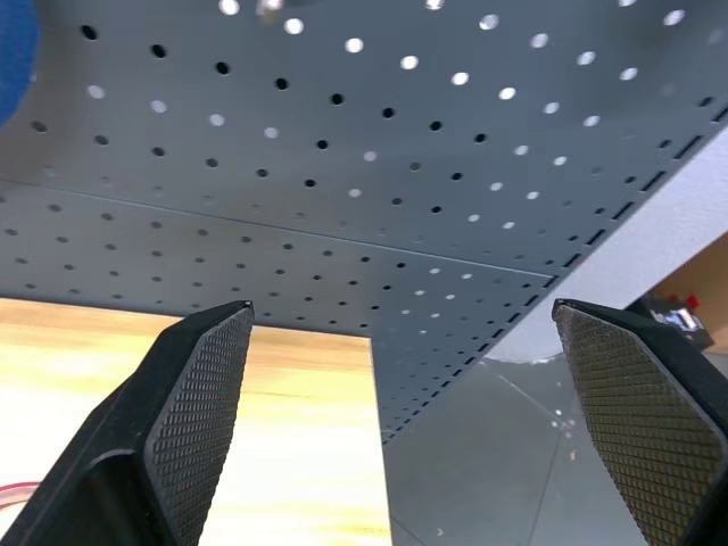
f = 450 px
depth at the point at 404,204: 241 millimeters
distance from camera to the point at 280,100: 189 millimeters
the point at 527,295 camera distance: 329 millimeters
the point at 528,110 z-depth: 198 millimeters
the point at 404,204 / the point at 652,397 distance: 181 millimeters
depth of the point at 204,229: 243 millimeters
measured depth of the point at 652,397: 70 millimeters
